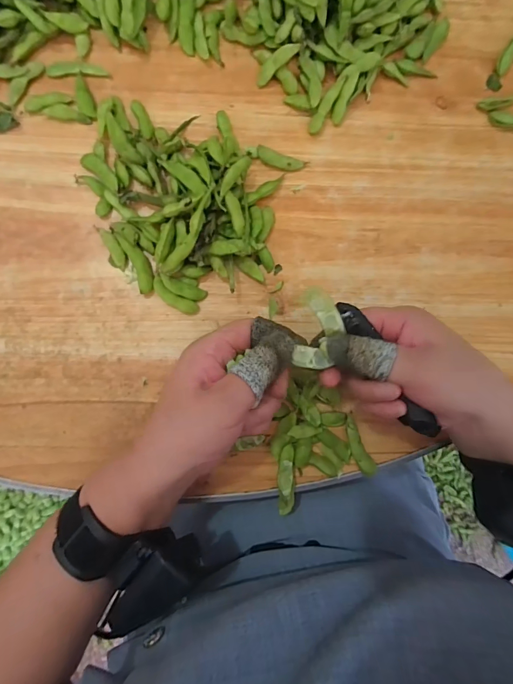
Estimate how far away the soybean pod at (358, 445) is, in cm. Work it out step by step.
Edge pixels: (346, 416), (374, 472)
Actual size ≈ 5.2 cm
Size in the image = √((374 - 346)² + (472 - 416)²) = 63 px
Focal length ≈ 360 px
Distance = focal length · actual size / size in the image = 360 · 5.2 / 63 = 29.7 cm
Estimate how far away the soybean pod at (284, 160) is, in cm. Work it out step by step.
Edge pixels: (256, 148), (304, 167)
Actual size ≈ 4.5 cm
Size in the image = √((304 - 256)² + (167 - 148)²) = 52 px
Distance = focal length · actual size / size in the image = 360 · 4.5 / 52 = 31.2 cm
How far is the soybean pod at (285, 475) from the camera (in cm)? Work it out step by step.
Edge pixels: (286, 444), (286, 514)
Actual size ≈ 5.6 cm
Size in the image = 514 - 444 = 70 px
Distance = focal length · actual size / size in the image = 360 · 5.6 / 70 = 28.8 cm
